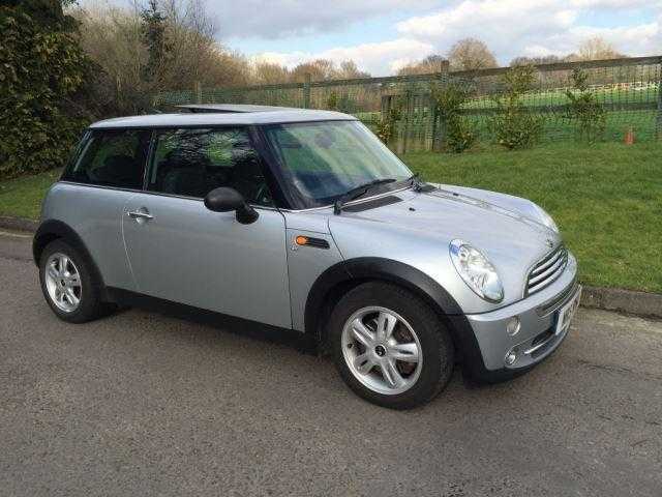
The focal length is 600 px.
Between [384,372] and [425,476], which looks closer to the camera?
[425,476]

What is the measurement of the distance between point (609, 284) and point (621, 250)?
1.01 meters

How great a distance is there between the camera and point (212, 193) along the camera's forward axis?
3.37 meters

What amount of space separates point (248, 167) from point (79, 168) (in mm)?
1739

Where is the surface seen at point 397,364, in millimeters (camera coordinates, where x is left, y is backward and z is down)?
(-356, -3201, 621)

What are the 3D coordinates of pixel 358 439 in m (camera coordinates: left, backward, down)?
(-0.14, -2.98, 0.95)

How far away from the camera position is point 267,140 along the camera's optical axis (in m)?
3.61

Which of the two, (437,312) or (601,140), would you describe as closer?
(437,312)

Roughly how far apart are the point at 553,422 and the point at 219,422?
5.70 feet

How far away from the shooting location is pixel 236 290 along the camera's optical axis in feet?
11.9

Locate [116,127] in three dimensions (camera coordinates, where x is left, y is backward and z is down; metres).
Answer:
(1.57, -4.37, -0.88)

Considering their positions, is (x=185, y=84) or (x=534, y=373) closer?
(x=534, y=373)

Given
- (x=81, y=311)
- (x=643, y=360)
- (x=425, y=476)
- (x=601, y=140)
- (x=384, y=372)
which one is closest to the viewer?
(x=425, y=476)

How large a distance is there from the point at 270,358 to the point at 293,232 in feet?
3.43

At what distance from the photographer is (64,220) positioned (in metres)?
4.52

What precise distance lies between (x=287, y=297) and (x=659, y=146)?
24.7ft

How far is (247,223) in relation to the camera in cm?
349

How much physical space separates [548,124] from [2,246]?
27.7 ft

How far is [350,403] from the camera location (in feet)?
10.9

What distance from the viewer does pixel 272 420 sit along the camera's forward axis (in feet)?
10.4

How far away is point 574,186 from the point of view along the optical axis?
292 inches

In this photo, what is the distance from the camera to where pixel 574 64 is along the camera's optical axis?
968 cm

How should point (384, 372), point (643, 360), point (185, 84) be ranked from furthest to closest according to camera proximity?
point (185, 84) > point (643, 360) > point (384, 372)
